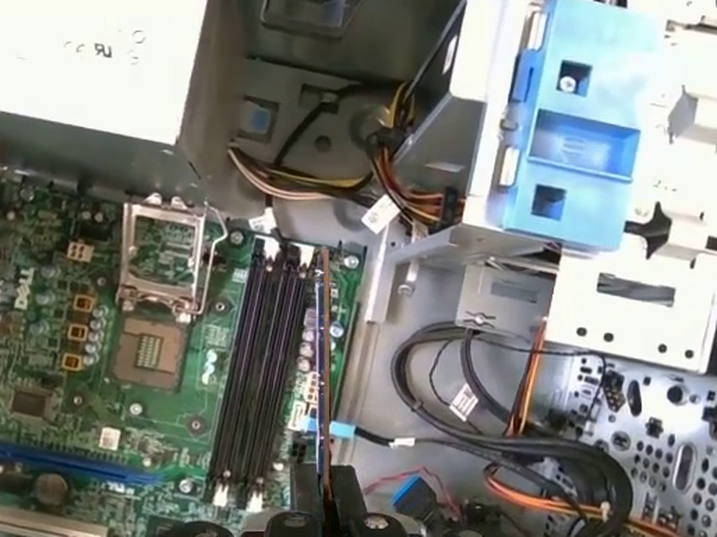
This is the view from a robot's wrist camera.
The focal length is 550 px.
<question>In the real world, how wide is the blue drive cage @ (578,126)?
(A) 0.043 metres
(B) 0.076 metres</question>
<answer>(A) 0.043 metres</answer>
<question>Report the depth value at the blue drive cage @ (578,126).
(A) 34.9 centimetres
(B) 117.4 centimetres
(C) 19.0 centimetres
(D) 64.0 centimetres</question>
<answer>(C) 19.0 centimetres</answer>
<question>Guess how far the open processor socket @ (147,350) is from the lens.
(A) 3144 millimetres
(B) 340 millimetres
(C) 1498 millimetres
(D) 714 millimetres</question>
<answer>(B) 340 millimetres</answer>
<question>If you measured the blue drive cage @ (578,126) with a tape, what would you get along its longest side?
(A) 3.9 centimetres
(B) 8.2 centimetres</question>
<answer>(B) 8.2 centimetres</answer>
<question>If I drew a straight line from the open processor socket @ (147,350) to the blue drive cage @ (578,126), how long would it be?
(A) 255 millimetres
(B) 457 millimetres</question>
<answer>(A) 255 millimetres</answer>
